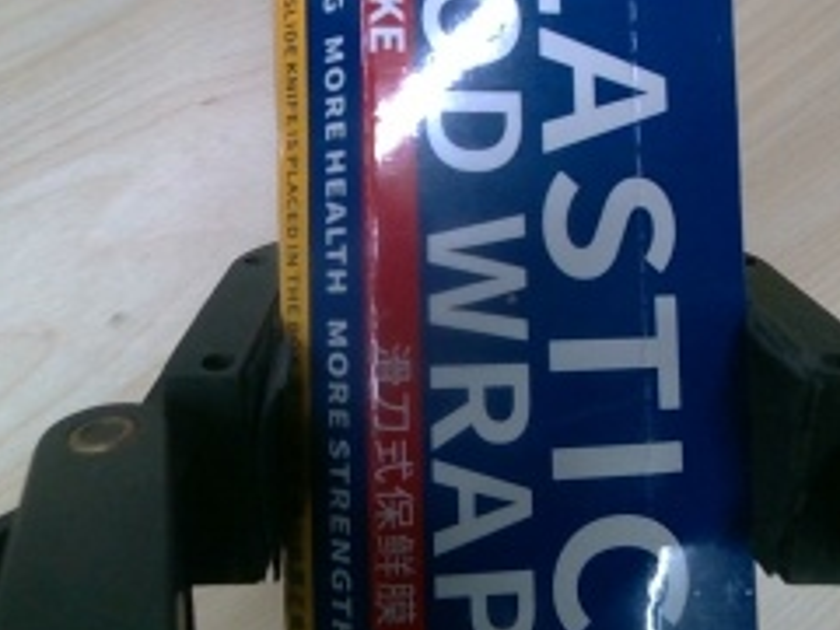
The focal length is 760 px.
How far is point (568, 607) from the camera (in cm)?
7.9
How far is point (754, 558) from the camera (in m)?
0.082
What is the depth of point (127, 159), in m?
0.164
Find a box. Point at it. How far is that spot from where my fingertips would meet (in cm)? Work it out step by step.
Where the fingertips would meet: at (481, 299), depth: about 11.4 cm
Box: at (516, 295), depth: about 8.1 cm
Forward = object depth - fingertip depth = 8.1 - 11.4 = -3.3 cm
Right of the fingertips: about 0.1 cm
Down from the fingertips: about -0.2 cm
Total distance = sqrt(forward^2 + right^2 + down^2) = sqrt((-3.3)^2 + 0.1^2 + (-0.2)^2) = 3.3 cm
